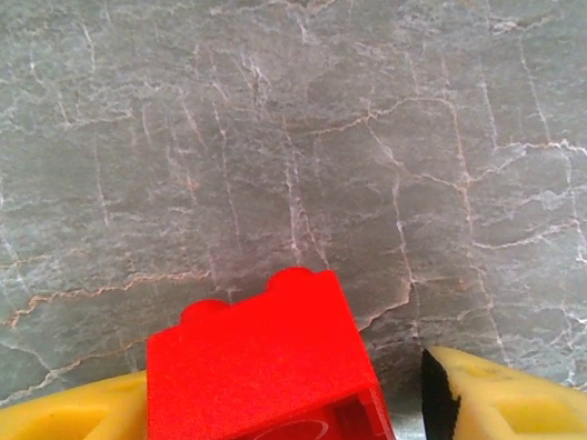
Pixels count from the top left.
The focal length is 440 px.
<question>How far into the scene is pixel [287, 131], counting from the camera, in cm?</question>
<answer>8.5</answer>
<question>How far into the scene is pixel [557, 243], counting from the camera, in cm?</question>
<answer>9.1</answer>
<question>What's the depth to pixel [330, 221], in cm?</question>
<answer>8.8</answer>
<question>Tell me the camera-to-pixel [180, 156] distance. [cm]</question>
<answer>8.5</answer>
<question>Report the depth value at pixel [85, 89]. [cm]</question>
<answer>8.2</answer>
